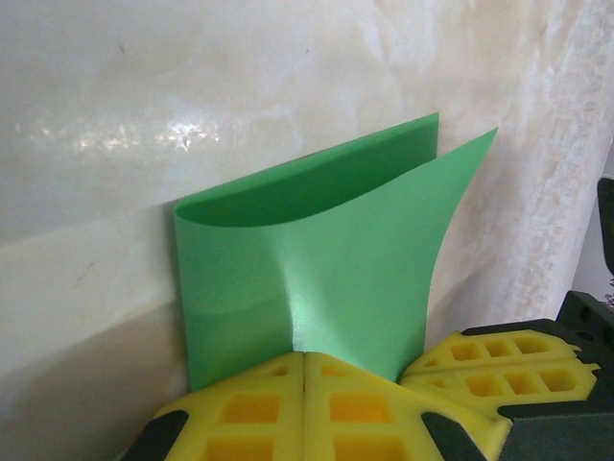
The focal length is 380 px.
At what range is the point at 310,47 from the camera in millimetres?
73

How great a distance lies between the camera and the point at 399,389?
0.072m

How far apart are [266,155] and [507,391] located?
11.1 cm

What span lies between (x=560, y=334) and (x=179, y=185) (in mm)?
153

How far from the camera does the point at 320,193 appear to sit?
8.6cm

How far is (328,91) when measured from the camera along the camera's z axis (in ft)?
0.262

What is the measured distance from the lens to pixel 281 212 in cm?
7.8

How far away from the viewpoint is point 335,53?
7.8cm

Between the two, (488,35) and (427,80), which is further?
(488,35)

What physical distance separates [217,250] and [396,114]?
0.063 meters

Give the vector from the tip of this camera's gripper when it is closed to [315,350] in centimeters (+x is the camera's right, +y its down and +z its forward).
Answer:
(0.3, -0.4, 0.4)

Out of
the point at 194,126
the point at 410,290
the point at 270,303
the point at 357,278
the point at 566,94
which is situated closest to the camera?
the point at 194,126

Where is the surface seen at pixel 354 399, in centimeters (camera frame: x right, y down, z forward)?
(1.0, 3.2, 7.2)

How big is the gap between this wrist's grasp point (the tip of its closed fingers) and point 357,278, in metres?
0.028

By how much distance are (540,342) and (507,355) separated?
0.014 m

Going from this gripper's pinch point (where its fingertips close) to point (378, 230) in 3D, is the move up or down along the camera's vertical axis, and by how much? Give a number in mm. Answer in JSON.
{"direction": "up", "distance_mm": 35}

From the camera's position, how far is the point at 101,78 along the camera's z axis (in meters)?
0.049

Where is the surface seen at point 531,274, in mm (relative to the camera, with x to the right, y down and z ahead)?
(180, 31, 291)

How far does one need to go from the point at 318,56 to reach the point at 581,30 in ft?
0.770

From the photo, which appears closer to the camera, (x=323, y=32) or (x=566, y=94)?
(x=323, y=32)

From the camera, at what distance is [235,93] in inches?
2.51

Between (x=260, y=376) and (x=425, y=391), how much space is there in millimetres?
76

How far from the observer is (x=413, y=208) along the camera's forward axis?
0.379ft

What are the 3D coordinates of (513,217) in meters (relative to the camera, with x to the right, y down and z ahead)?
(0.120, -0.009, 0.211)

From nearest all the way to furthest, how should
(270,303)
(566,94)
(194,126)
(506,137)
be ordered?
(194,126) < (270,303) < (506,137) < (566,94)

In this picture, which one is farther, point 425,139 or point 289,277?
point 425,139

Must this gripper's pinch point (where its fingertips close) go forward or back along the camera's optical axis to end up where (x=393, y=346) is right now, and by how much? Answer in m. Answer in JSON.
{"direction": "forward", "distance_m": 0.039}
